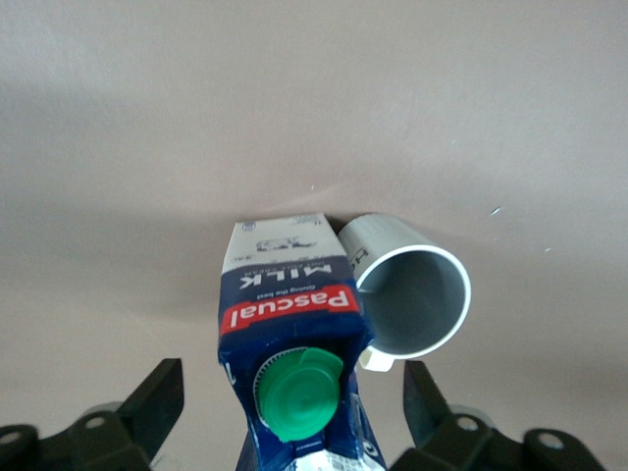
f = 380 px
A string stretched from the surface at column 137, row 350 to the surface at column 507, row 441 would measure 319 millimetres.
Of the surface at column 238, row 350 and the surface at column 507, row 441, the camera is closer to the surface at column 507, row 441.
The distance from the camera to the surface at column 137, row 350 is 338 millimetres.
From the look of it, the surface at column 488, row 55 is 299 millimetres from the camera.
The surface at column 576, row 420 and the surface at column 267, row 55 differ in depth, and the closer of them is the surface at column 267, row 55.
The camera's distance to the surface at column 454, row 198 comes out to 332 millimetres.
